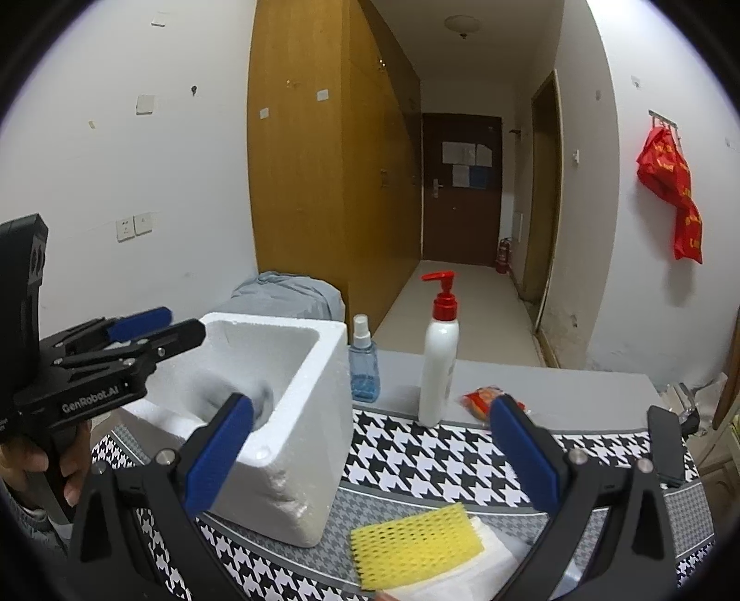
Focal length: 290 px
<question>How far would I have to move to get from the point at column 347, row 209 to the yellow sponge located at column 413, row 545 in a straight line in millimeters?</question>
<answer>About 1377 mm</answer>
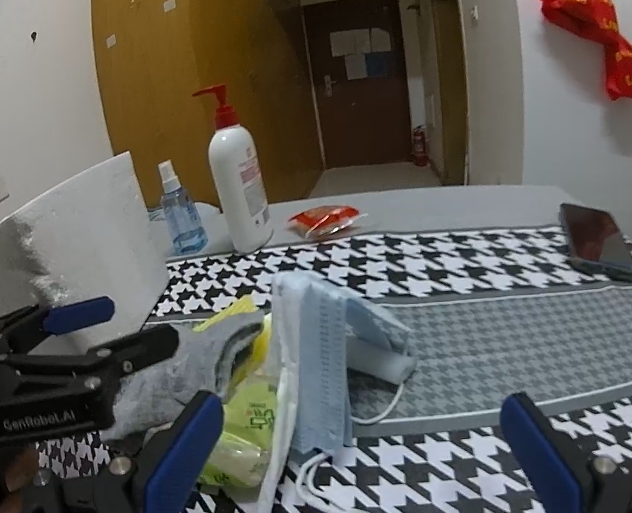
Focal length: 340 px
<question>How far would I have to move to get from the white cloth located at column 282, row 363 to the black phone located at column 597, row 244 in a straight line in millimeters?</question>
<answer>About 323 mm</answer>
